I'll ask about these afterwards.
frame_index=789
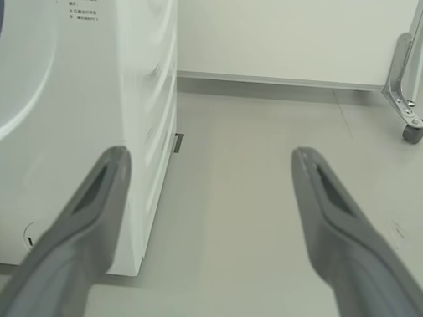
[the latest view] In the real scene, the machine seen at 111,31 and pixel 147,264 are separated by 39.2 cm, point to point.
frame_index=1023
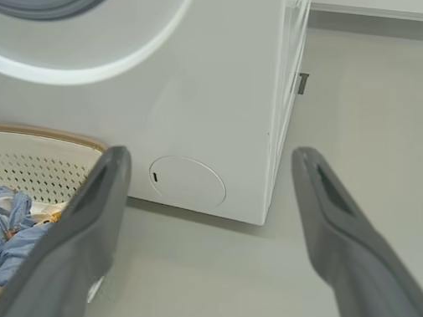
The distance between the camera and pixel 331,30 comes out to 104.9 cm.
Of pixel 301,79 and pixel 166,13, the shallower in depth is pixel 166,13.
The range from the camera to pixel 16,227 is 51.7 cm.
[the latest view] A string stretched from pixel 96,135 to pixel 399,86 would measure 63.4 cm.
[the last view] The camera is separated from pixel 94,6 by 43.2 cm.
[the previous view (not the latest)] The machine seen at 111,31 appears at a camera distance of 40.3 cm.
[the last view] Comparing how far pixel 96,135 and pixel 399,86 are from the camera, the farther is pixel 399,86.
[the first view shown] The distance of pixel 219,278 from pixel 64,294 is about 59.9 cm.
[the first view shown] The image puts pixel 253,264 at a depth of 67.9 cm.
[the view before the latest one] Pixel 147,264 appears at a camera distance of 66.2 cm.
